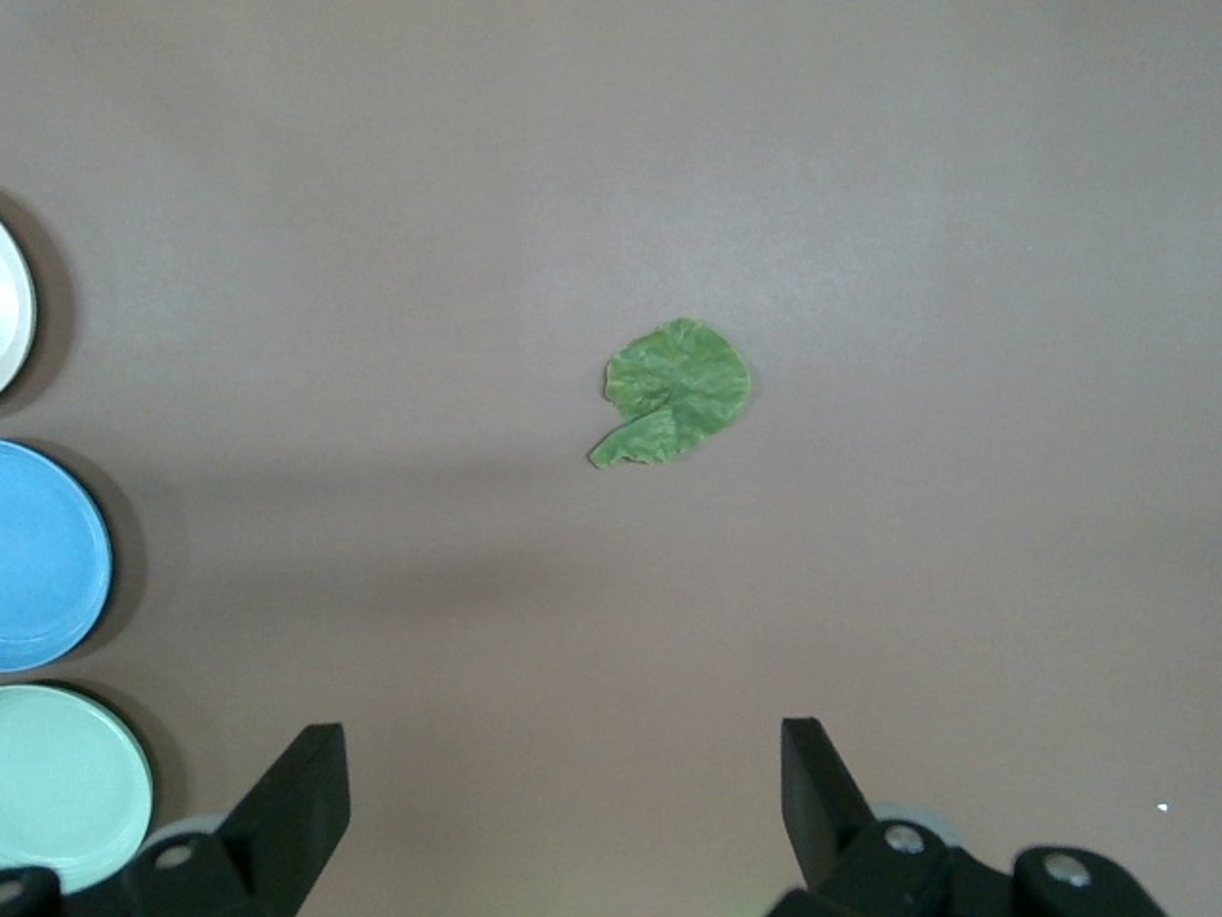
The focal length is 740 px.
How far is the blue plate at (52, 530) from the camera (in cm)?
62.9
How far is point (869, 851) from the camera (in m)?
0.103
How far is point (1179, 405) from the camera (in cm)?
61.1
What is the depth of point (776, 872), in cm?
67.4
